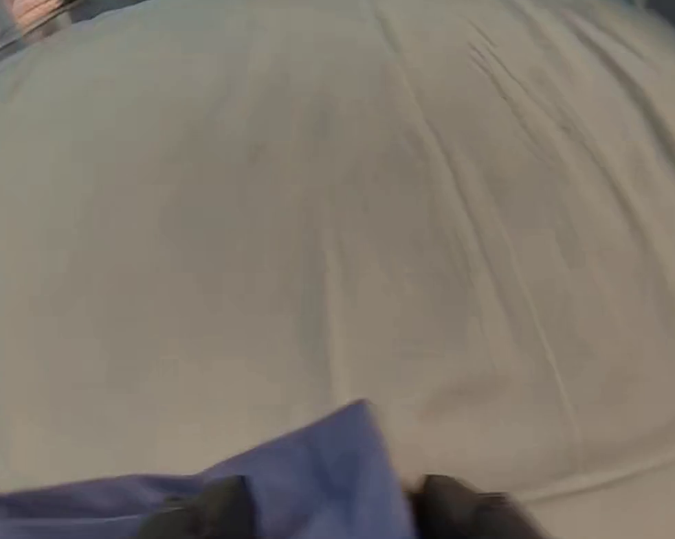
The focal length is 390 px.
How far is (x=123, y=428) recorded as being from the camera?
0.334ft

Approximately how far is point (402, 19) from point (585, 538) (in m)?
0.380

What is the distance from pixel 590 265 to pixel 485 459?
0.091 m

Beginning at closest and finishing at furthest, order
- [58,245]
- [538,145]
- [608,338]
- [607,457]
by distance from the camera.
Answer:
[607,457] → [608,338] → [58,245] → [538,145]

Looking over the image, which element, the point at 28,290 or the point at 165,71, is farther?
the point at 165,71

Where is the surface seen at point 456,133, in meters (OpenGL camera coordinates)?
(0.059, 0.070, -0.186)

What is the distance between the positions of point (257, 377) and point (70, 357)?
7.1 cm

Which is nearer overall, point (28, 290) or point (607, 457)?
point (607, 457)

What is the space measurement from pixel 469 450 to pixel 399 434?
21 millimetres

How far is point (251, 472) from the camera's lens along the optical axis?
99 millimetres

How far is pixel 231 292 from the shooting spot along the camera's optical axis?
0.130 metres

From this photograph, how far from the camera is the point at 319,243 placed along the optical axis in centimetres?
14.2

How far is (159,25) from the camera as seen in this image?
1.150ft

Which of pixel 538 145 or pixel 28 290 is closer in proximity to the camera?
pixel 28 290

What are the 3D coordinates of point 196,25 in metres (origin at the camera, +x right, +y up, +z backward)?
(-0.137, 0.245, -0.326)

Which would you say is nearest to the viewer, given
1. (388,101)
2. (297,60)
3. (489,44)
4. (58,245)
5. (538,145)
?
(58,245)

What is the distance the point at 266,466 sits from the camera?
98 mm

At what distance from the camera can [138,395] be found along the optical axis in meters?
0.108

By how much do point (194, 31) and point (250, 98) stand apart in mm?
184

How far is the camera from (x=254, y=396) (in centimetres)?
10.8

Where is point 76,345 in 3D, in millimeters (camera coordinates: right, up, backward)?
(-94, -25, -118)

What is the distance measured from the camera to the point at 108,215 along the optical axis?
6.18 inches
